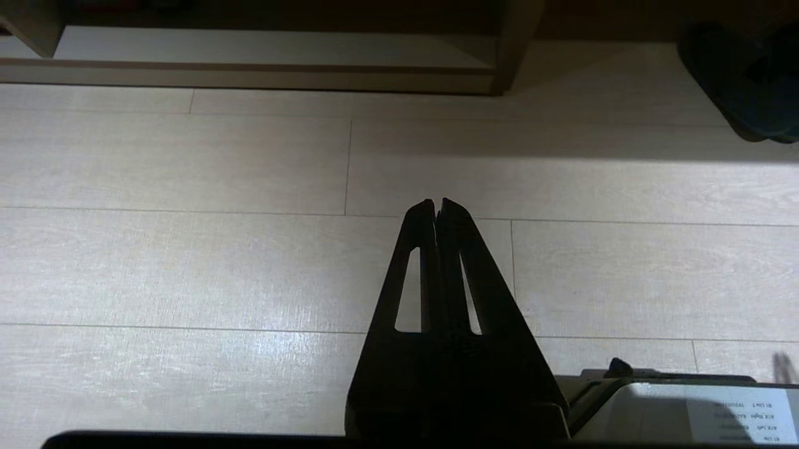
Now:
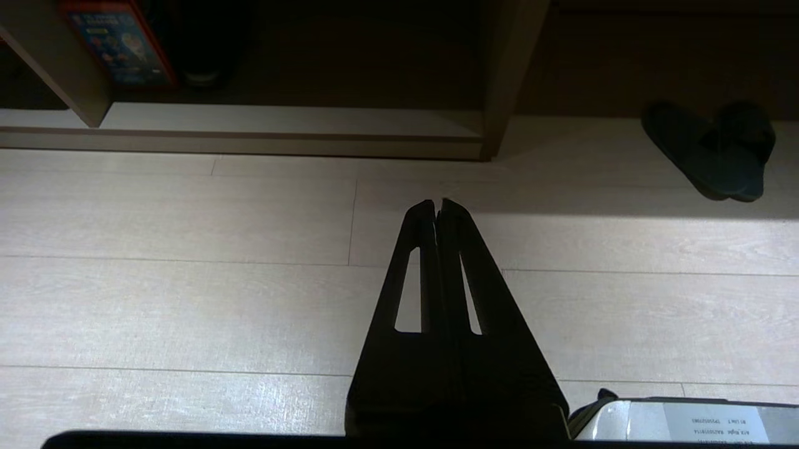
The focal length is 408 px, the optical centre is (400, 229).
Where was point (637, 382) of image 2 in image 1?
[646, 339]
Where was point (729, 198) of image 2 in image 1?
[768, 139]
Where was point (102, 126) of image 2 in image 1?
[57, 56]
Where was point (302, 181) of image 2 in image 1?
[291, 120]
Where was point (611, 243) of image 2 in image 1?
[631, 190]
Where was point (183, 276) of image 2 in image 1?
[168, 228]
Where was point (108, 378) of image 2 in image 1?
[99, 335]
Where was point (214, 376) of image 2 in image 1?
[208, 333]
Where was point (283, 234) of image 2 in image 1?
[273, 181]
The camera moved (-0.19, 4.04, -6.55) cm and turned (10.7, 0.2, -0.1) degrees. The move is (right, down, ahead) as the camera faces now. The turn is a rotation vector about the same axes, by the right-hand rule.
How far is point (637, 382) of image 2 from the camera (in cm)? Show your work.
In image 1: (646, 339)
Lens distortion: small
Without the rotation = (646, 339) rotated by (-10.7, -0.2, 0.1) degrees = (661, 426)
Shift in y = 426 - 382 = 44 px
Pixels from centre = 426 - 229 = 197 px
Depth = (focal length * move down - pixels from centre * move ahead) / shift = (408 * 4.04 - 197 * (-6.55)) / 44 = (1648.32 - (-1290.35)) / 44 = 2938.67 / 44 = 66.8 cm
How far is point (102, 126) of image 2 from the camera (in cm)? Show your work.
In image 1: (57, 56)
Lens distortion: small
Without the rotation = (57, 56) rotated by (-10.7, -0.2, 0.1) degrees = (75, 139)
Shift in x = 75 - 102 = -27 px
Pixels from centre = 75 - 400 = -325 px
Depth = (focal length * move right - pixels from centre * move ahead) / shift = (408 * (-0.19) - (-325) * (-6.55)) / (-27) = (-77.52 - 2128.75) / (-27) = -2206.27 / (-27) = 81.7 cm
